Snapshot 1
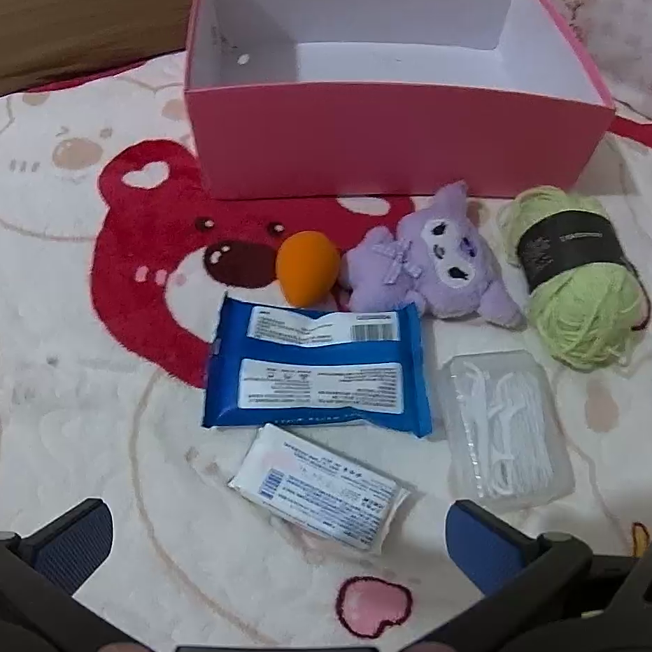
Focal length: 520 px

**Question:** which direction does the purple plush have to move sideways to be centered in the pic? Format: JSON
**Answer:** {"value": "left"}

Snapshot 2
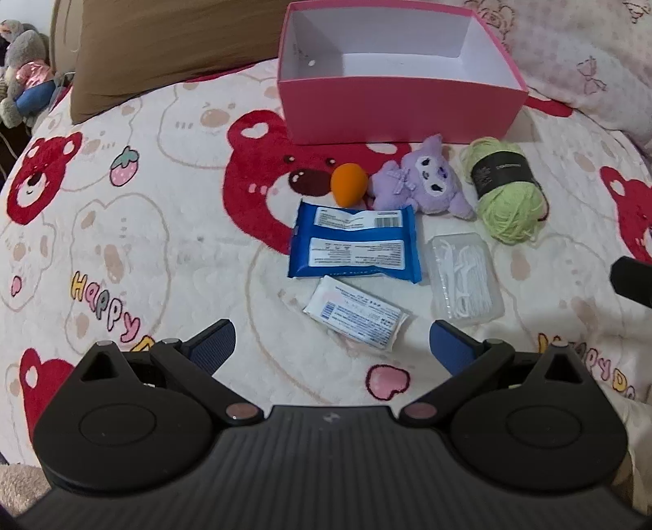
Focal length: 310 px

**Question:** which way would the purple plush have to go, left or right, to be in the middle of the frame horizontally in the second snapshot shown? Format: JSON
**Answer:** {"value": "left"}

